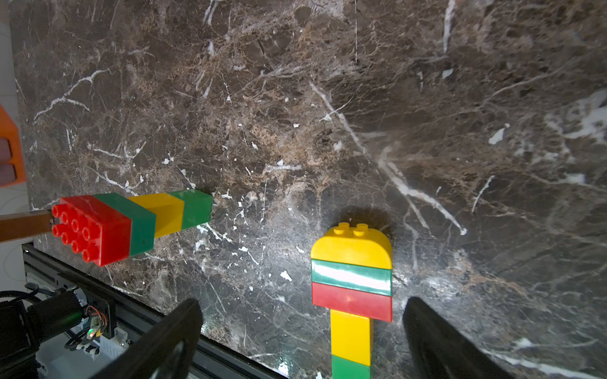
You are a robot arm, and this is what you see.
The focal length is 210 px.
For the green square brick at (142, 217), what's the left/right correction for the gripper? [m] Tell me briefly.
Estimate: 0.136 m left.
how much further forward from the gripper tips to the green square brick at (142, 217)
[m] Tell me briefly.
0.086 m in the pointing direction.
